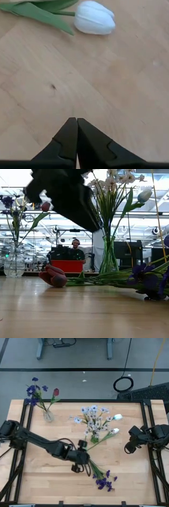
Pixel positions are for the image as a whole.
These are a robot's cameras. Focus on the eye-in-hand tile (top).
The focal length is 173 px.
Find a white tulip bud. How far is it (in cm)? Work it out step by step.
Location: (95, 18)
Endpoints: (74, 17), (114, 17)
Span in the image = 114 - 74 = 40 px
Actual span ≈ 4.4 cm
Distance from the camera = focal length · actual span / span in the image = 173 · 4.4 / 40 = 19.0 cm
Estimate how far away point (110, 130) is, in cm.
20.1
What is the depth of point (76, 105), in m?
0.205
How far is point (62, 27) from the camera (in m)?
0.205
